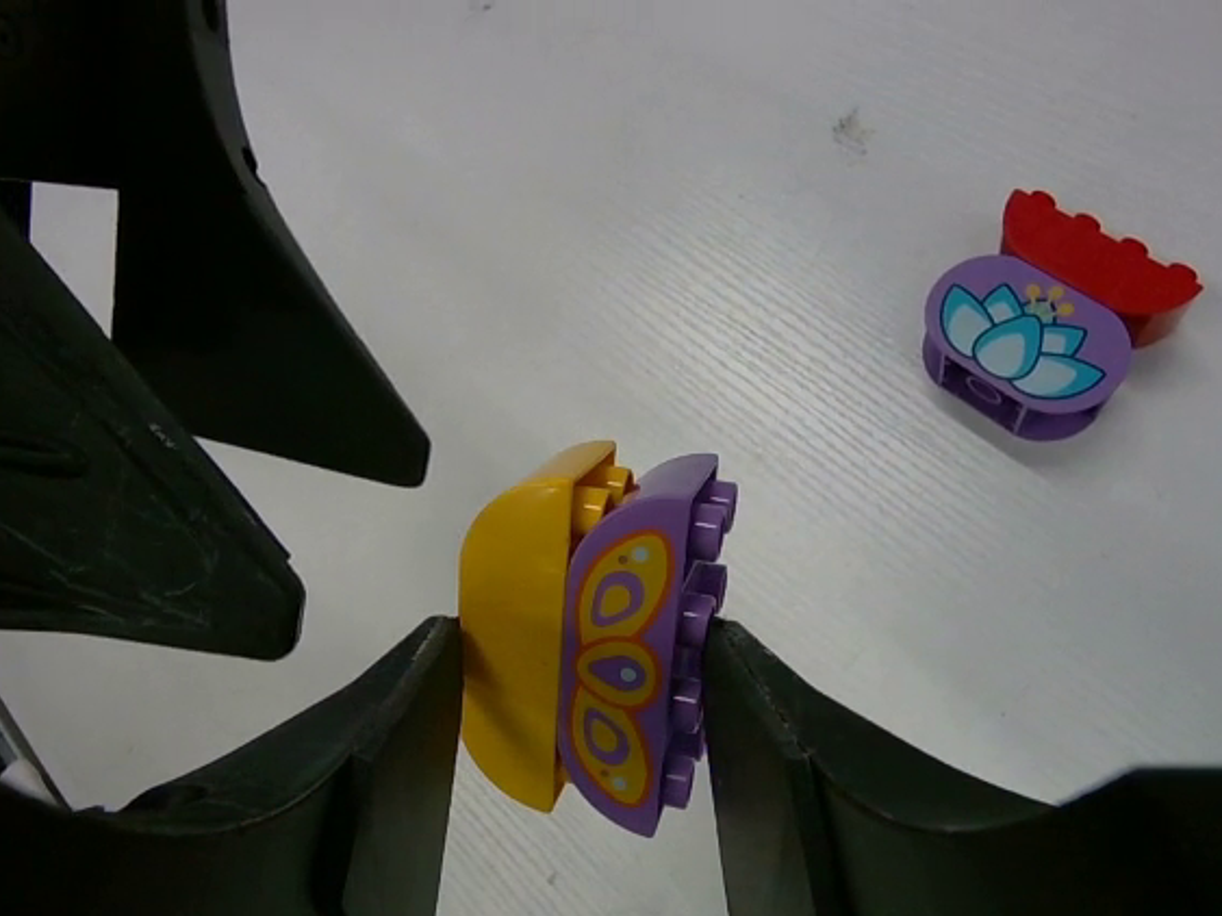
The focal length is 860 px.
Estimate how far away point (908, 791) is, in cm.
7.3
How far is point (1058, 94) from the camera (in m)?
0.304
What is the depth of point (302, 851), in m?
0.068
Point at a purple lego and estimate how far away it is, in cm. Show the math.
Position in the image: (1025, 348)
Edges: (934, 290), (1106, 401)
Apparent span = √((1106 - 934)² + (401 - 290)²) = 205 px
Physical span ≈ 6.1 cm
Distance = focal length · physical span / apparent span = 860 · 6.1 / 205 = 25.6 cm
